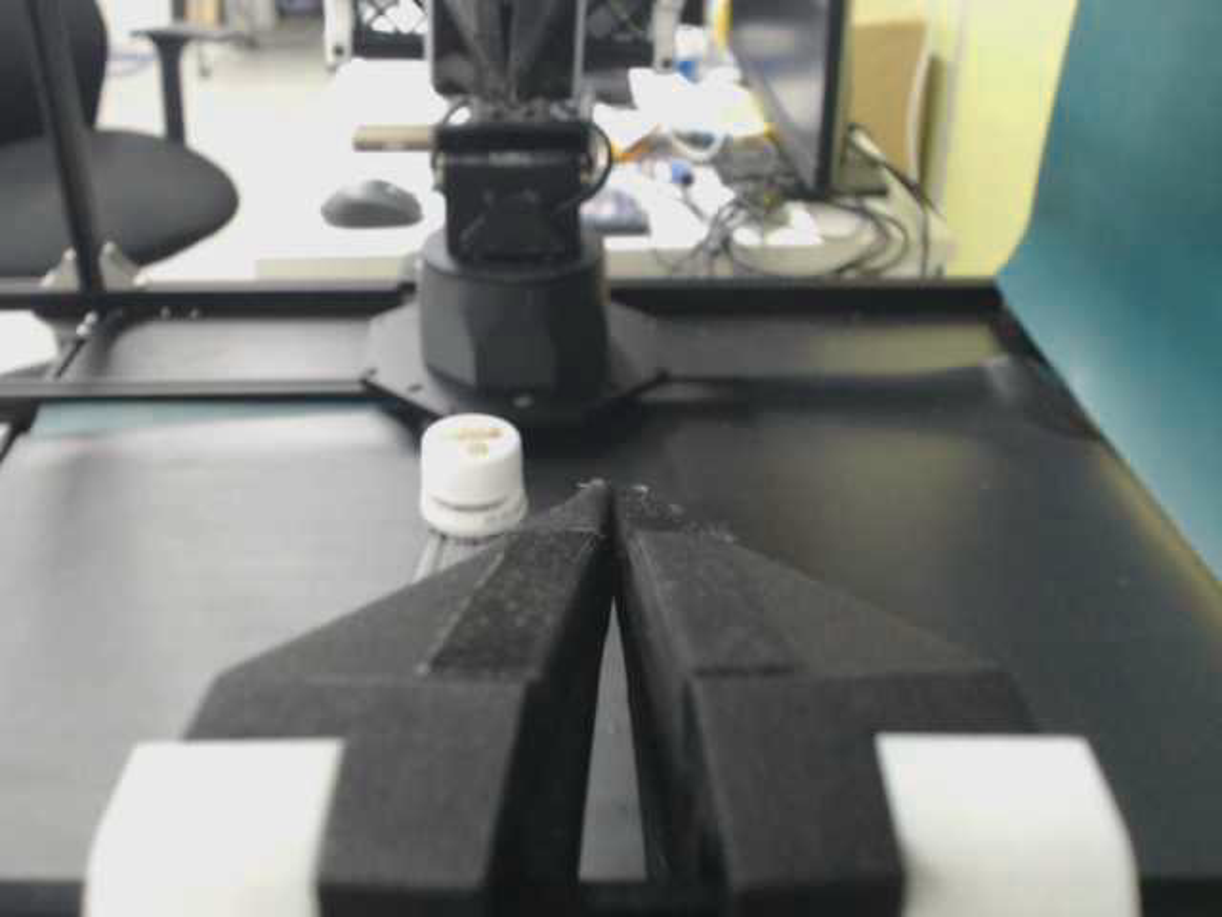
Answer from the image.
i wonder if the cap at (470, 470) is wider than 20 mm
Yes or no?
yes
